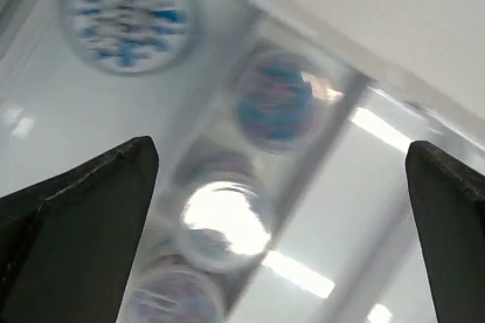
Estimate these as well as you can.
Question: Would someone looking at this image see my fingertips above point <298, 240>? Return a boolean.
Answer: true

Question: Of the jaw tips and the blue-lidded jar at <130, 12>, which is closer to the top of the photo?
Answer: the blue-lidded jar at <130, 12>

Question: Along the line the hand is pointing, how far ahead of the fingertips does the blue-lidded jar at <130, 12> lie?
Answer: around 3.7 inches

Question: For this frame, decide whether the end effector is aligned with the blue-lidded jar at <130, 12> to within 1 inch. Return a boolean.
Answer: false

